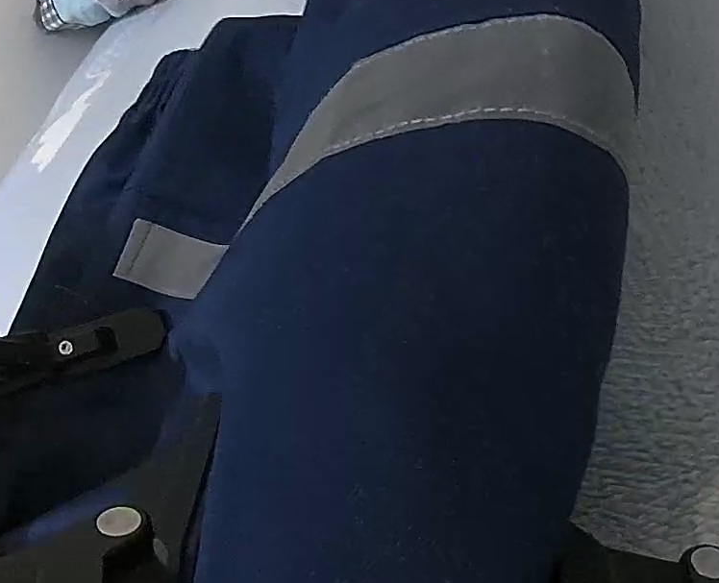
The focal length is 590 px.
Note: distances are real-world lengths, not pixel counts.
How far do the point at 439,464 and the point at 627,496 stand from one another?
0.063 metres

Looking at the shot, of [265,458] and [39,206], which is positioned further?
[39,206]

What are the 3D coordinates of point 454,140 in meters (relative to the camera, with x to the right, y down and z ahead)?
(0.017, -0.027, 0.103)

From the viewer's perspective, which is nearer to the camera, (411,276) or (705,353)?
(411,276)

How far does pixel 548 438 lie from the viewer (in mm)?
82

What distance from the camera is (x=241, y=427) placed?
8.7 centimetres

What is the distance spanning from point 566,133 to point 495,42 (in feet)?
0.093

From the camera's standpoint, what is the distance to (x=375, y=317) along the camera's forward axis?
8.9 cm

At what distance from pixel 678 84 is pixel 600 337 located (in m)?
0.108

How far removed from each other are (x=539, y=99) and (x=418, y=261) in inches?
1.70

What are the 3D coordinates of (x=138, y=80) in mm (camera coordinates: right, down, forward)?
(-217, -208, 528)

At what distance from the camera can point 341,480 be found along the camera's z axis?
76mm

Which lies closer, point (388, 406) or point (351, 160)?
point (388, 406)

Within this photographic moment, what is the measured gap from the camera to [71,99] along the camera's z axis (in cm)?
71.7

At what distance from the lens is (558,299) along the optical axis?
0.091 m

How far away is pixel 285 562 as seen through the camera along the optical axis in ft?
0.232

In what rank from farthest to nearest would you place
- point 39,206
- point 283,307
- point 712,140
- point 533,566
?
point 39,206 → point 712,140 → point 283,307 → point 533,566

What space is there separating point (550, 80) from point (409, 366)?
0.066 m

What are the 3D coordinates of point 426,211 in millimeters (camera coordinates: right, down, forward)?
(11, -13, 97)

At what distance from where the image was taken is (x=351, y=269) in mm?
95

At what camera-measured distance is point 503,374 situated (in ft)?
0.275

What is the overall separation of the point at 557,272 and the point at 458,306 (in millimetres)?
19

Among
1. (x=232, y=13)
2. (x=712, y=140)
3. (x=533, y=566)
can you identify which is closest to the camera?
(x=533, y=566)
